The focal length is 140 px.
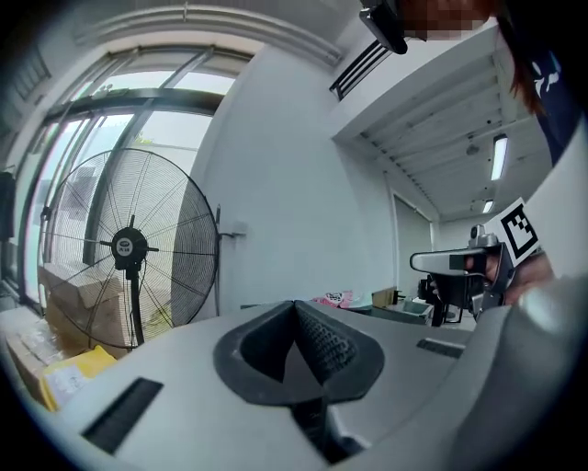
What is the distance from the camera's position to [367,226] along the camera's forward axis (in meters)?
1.596

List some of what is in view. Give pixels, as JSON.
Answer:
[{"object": "standing fan", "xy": [128, 247]}]

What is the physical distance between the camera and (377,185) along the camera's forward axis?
1911 mm

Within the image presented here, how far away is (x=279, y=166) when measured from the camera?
1081 millimetres

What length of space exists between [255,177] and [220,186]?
262mm

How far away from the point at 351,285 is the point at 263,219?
108.8 centimetres

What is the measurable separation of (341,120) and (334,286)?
6.120 feet

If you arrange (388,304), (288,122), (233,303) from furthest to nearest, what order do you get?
(388,304)
(288,122)
(233,303)

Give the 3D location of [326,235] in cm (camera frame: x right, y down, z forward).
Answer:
(30.2, 2.1, 122.7)

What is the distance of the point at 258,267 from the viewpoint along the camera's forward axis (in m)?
0.889

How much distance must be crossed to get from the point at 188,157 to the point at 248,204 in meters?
0.870

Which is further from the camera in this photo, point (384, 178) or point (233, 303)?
point (384, 178)

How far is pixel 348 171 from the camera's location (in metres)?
1.556

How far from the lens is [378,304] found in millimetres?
1570

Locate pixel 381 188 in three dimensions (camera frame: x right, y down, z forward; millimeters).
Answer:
(1444, -726, 1987)

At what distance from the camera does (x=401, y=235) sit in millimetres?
2358

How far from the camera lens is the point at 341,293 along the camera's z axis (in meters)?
0.648

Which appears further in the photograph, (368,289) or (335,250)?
(368,289)
